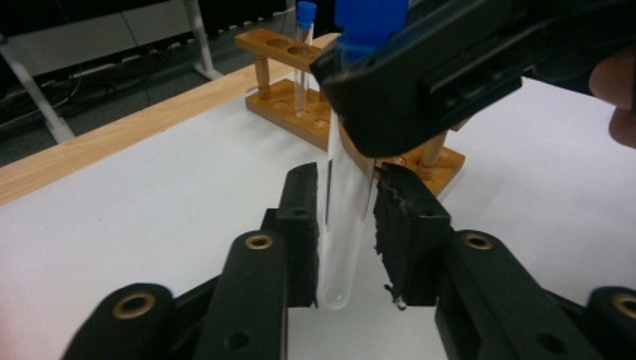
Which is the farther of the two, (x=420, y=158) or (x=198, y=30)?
(x=198, y=30)

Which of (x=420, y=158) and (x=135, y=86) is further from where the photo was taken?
(x=135, y=86)

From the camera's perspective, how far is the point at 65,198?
287 millimetres

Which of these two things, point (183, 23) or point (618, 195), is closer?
point (618, 195)

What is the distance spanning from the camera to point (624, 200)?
0.282 metres

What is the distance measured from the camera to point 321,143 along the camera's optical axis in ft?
1.079

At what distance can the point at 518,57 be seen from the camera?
0.068 meters

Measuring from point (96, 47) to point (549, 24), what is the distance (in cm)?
177.6

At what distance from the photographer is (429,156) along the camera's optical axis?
26.5 centimetres

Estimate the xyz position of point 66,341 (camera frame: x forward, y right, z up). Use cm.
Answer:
(20.0, -15.6, -10.0)

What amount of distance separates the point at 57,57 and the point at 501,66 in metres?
1.747

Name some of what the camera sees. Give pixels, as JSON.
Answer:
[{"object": "clear test tube", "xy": [341, 248]}]

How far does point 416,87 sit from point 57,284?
0.275 metres

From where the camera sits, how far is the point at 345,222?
8.4cm

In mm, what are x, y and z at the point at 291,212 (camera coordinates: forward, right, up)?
(78, -6, -8)

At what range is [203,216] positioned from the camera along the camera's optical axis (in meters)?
0.272

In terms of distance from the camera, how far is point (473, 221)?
0.266 metres

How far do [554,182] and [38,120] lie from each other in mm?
1970
